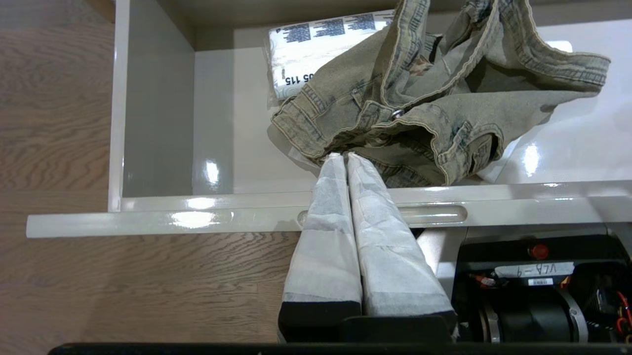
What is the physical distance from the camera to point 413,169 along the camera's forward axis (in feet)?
1.382

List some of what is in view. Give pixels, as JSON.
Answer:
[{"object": "denim", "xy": [435, 98]}]

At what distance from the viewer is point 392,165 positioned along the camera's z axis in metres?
0.427

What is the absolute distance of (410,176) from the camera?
421mm

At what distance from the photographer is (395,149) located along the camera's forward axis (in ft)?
1.327

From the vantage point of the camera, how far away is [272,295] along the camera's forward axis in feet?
2.508

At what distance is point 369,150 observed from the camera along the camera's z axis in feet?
1.319
